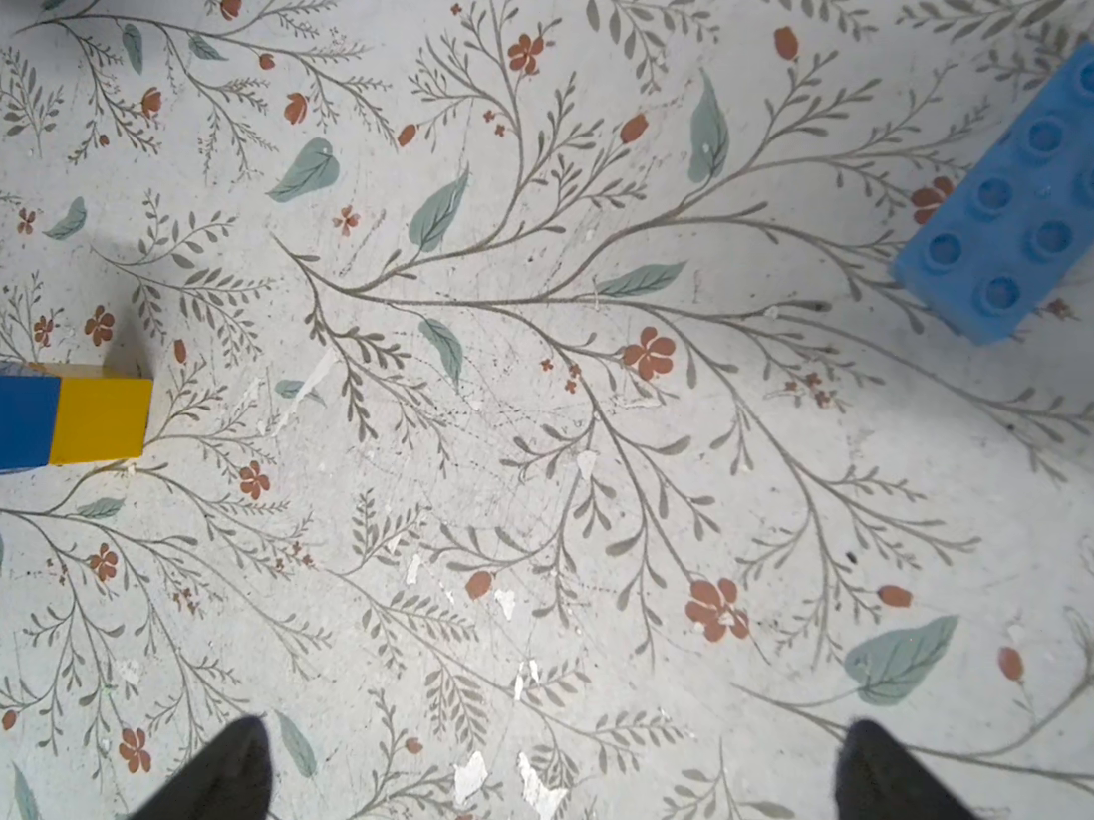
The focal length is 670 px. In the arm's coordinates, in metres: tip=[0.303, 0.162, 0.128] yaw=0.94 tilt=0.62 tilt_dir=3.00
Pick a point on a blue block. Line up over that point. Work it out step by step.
Blue block: pixel (4, 416)
Spot straight below the gripper: (685, 580)
Error right in the image ≈ -0.223 m
Error up in the image ≈ 0.046 m
Image right, in the arm's axes = (cos(yaw), sin(yaw)) = (cos(0.94), sin(0.94)) = (0.590, 0.808)
Image up, in the arm's axes = (-sin(yaw), cos(yaw)) = (-0.808, 0.590)
Move = error right * image right + error up * image up = -0.223 * (0.590, 0.808) + 0.046 * (-0.808, 0.590) = (-0.169, -0.153) m
Goal = tip + move = (0.303, 0.162) + (-0.169, -0.153) = (0.134, 0.009) m
Distance to move = sqrt((-0.169)^2 + (-0.153)^2) = 0.228 m
Lined up before the move (within 0.02 m)? 0.228 >= 0.02, so no
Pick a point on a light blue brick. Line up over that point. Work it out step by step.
Light blue brick: pixel (1043, 192)
Spot straight below the gripper: (685, 580)
Error right in the image ≈ 0.092 m
Error up in the image ≈ 0.098 m
Image right, in the arm's axes = (cos(yaw), sin(yaw)) = (cos(0.94), sin(0.94)) = (0.590, 0.808)
Image up, in the arm's axes = (-sin(yaw), cos(yaw)) = (-0.808, 0.590)
Move = error right * image right + error up * image up = 0.092 * (0.590, 0.808) + 0.098 * (-0.808, 0.590) = (-0.025, 0.132) m
Goal = tip + move = (0.303, 0.162) + (-0.025, 0.132) = (0.278, 0.294) m
Distance to move = sqrt((-0.025)^2 + 0.132^2) = 0.134 m
Lined up before the move (within 0.02 m)? 0.134 >= 0.02, so no
